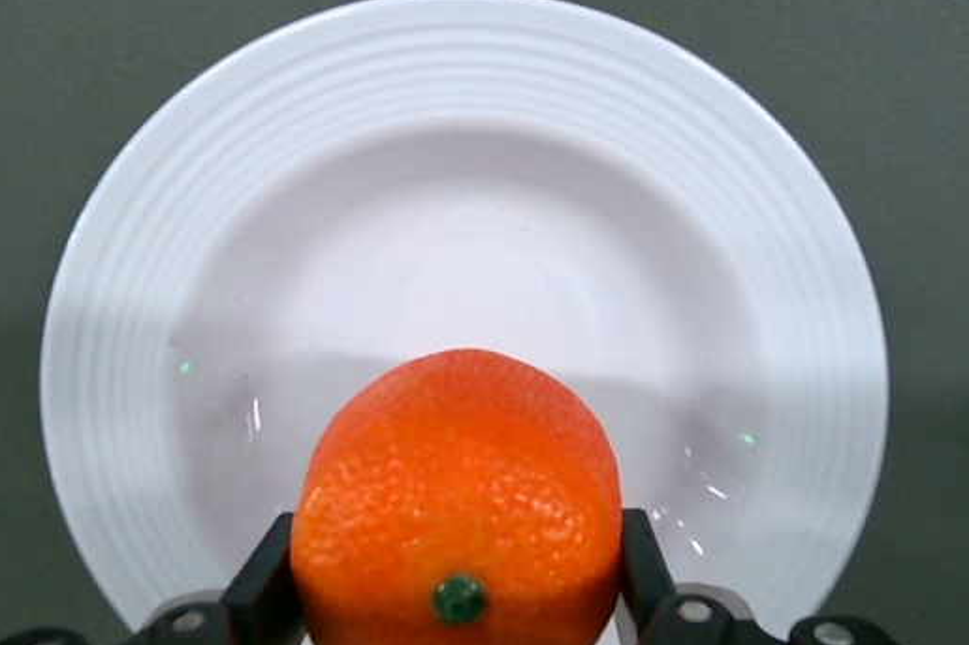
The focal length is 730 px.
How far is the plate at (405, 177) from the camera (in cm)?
18.8
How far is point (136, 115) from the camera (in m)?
0.21
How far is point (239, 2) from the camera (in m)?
0.20
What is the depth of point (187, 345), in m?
0.20
